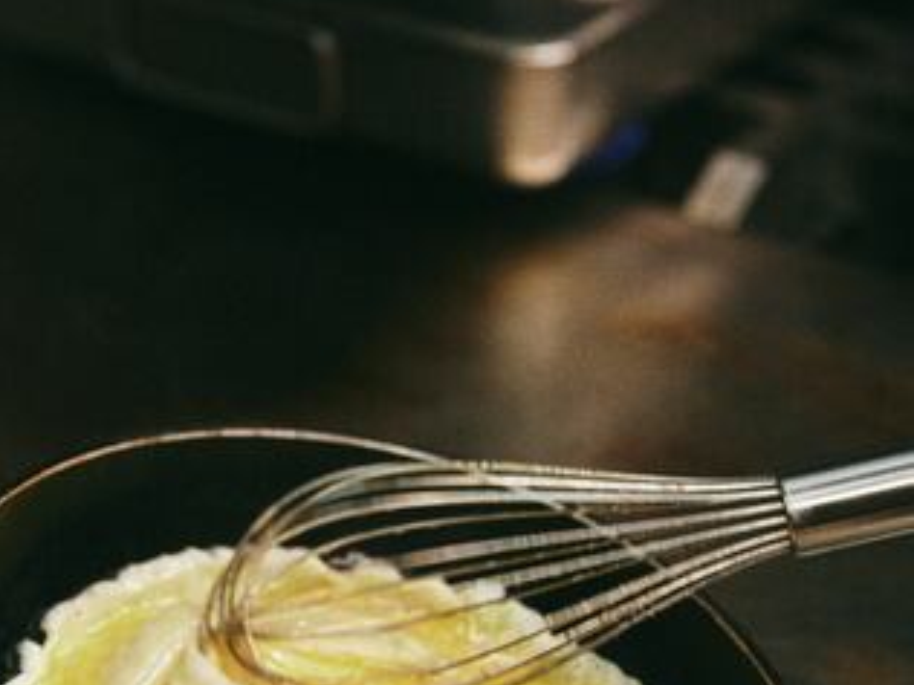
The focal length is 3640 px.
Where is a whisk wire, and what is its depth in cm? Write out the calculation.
Pixel: (481, 567)
Edge pixels: (209, 619), (788, 521)
Size in pixels = sqrt((788 - 209)**2 + (619 - 521)**2) = 587 px
Physical size ~ 16.5 cm
Depth = focal length * physical size / size in pixels = 3640 * 16.5 / 587 = 102.3 cm
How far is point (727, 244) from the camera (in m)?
1.323
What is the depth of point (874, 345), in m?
1.255
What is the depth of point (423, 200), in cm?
135.1
